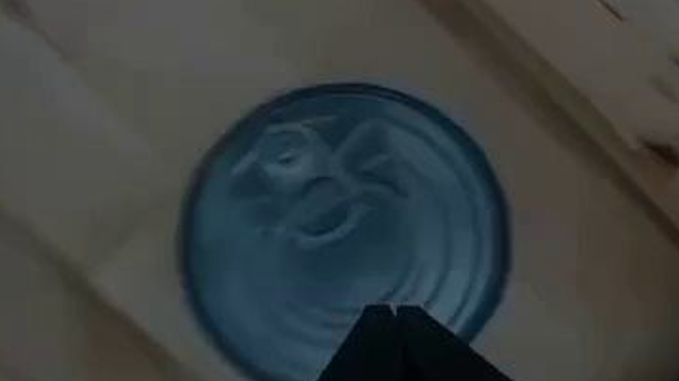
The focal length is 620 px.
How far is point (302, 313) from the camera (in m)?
0.197
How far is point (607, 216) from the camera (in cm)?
19.4
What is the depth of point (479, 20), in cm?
18.3
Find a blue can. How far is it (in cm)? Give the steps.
Location: (342, 237)
Edge pixels: (182, 282), (497, 178)
Size in the image = sqrt((497 - 182)^2 + (282 - 178)^2) = 332 px
Real size ≈ 10.4 cm
Distance from the camera = focal length * real size / size in the image = 620 * 10.4 / 332 = 19.4 cm
